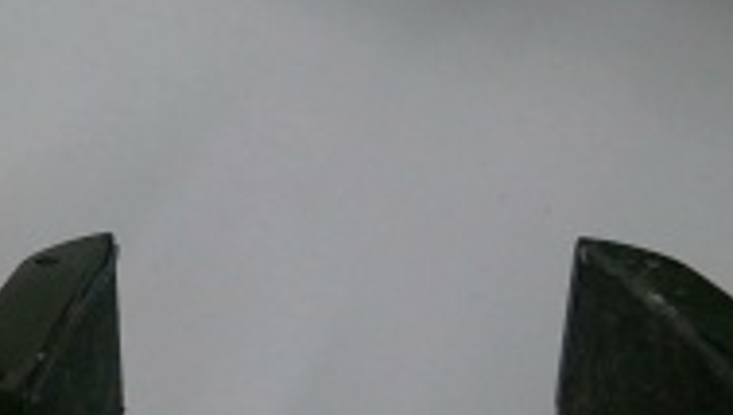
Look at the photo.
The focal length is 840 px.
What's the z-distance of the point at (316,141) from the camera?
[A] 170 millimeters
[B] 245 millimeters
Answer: B
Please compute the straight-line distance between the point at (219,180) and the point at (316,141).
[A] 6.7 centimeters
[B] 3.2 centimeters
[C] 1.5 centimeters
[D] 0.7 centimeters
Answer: B
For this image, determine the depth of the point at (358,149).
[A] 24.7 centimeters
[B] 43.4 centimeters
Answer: A
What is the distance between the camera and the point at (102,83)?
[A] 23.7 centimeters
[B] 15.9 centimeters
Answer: A
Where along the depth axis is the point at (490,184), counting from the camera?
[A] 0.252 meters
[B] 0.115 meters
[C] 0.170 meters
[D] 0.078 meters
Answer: A
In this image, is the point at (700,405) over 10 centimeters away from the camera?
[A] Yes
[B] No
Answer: B
